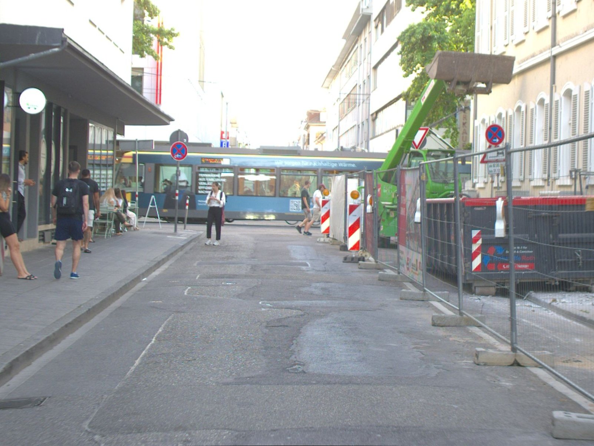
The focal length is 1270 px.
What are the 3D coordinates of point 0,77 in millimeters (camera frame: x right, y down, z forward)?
(-4439, -2160, 19034)

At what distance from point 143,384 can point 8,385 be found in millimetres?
1098

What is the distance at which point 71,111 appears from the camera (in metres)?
29.2

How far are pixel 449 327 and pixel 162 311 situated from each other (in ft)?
12.3

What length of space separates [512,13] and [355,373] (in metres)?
28.7

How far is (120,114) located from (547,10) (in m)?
13.1

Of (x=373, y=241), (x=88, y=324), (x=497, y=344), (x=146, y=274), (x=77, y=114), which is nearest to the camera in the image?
(x=497, y=344)

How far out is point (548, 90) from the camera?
1279 inches

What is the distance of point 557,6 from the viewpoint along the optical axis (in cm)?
3229

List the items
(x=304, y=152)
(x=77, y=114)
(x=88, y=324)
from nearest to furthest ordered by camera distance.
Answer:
1. (x=88, y=324)
2. (x=77, y=114)
3. (x=304, y=152)

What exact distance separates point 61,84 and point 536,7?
14.2 m

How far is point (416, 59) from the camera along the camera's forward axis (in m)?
59.9

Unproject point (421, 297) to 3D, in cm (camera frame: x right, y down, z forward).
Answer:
(182, 108, 1856)

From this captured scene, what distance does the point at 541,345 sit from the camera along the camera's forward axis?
1340cm

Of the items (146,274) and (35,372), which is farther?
(146,274)

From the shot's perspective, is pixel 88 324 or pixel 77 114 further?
pixel 77 114

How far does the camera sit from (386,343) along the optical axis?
13.0 metres

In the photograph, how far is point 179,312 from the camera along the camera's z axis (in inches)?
642

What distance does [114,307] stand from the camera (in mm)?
16943

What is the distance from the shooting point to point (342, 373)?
11017mm

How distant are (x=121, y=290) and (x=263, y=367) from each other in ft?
24.0

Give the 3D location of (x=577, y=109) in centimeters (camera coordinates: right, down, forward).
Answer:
(648, -262, 2949)

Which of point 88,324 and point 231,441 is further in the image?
point 88,324
